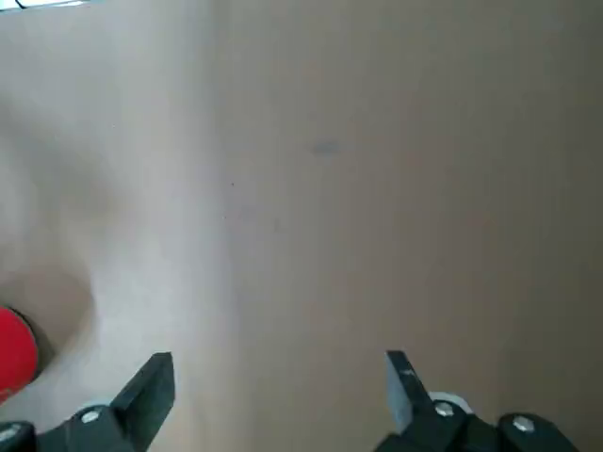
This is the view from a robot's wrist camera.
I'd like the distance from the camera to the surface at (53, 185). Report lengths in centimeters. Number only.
60.8
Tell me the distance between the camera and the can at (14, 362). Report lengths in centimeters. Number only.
60.6
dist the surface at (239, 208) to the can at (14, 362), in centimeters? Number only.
45.7
